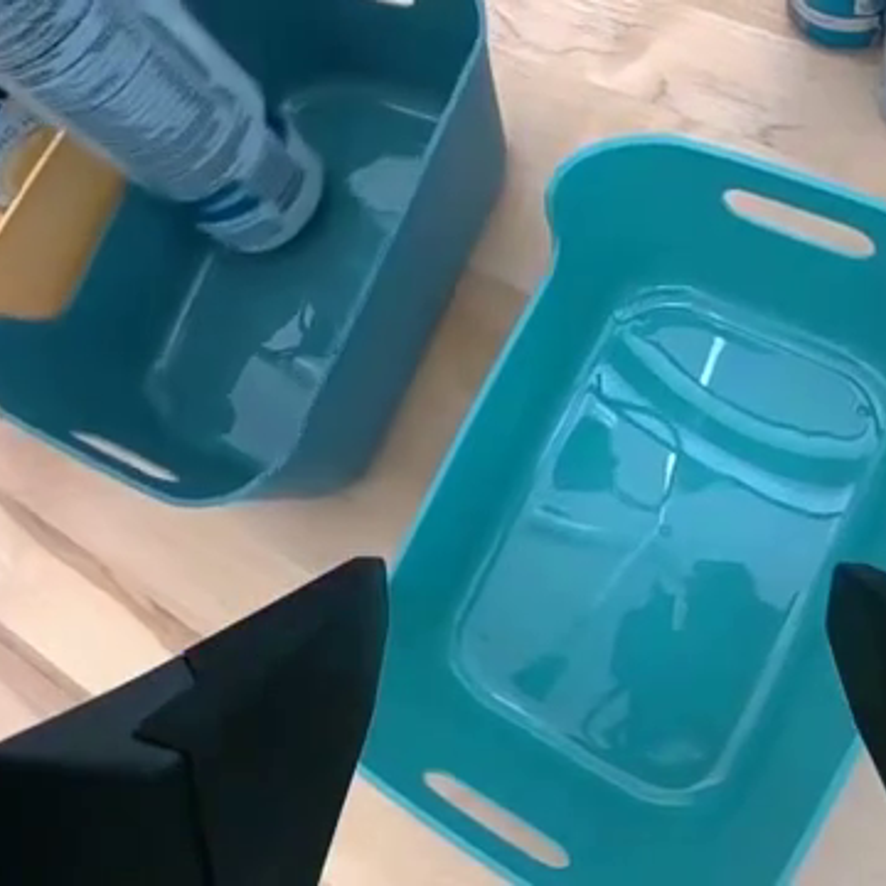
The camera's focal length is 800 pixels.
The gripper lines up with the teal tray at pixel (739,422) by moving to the right.
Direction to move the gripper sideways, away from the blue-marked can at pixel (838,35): left.
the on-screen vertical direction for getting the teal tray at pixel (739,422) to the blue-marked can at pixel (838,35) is up
